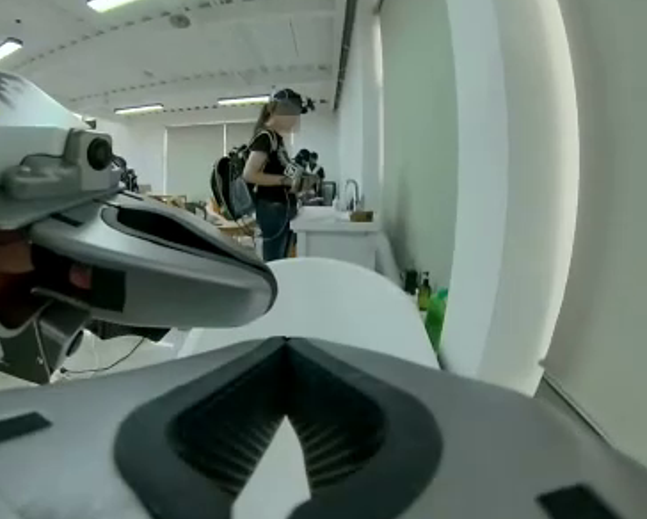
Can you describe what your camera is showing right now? A gripper with dark ridged jaws is in the foreground with another grey device at the left, and behind them someone in a black T-shirt wearing a backpack stands near a white counter in a bright room.
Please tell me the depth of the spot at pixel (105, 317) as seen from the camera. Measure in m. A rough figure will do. 0.1 m
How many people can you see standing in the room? One person
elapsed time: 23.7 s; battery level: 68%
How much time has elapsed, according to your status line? 23.7 s
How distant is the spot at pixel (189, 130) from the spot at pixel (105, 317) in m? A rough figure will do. 4.2 m
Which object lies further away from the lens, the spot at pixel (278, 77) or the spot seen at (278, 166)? the spot at pixel (278, 77)
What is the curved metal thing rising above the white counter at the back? It looks like a faucet.
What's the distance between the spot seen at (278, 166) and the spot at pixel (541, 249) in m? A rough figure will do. 1.3 m
